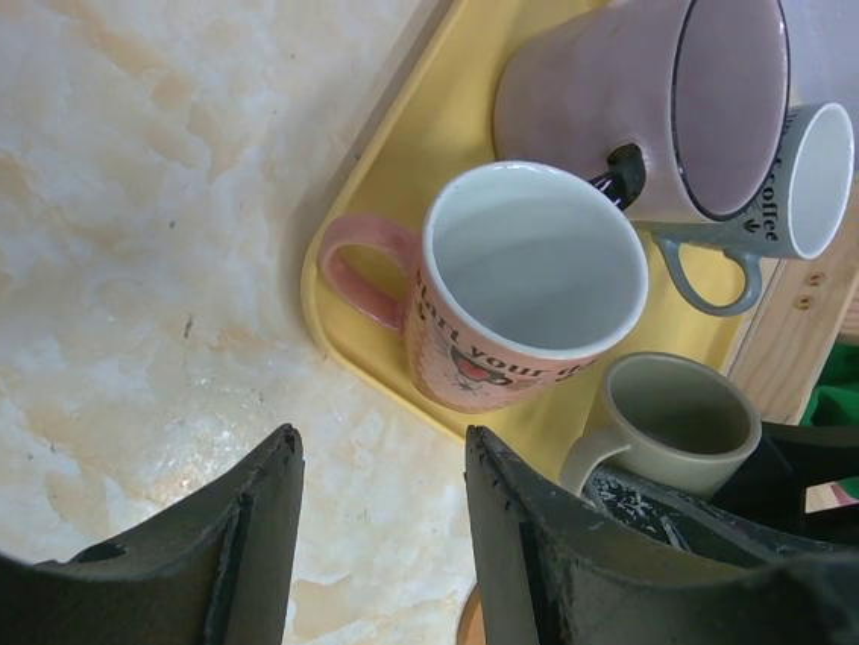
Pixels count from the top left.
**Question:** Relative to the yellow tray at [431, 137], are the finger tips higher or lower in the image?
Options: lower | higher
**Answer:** lower

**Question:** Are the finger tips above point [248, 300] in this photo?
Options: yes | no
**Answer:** no

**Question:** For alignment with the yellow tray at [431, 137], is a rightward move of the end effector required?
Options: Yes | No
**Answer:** Yes

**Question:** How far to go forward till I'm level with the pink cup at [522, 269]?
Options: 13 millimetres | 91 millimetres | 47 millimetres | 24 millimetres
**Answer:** 91 millimetres

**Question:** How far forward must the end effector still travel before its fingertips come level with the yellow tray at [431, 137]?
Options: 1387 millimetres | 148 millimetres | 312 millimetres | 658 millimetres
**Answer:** 148 millimetres

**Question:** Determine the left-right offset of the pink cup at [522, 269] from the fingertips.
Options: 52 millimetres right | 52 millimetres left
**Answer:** 52 millimetres right

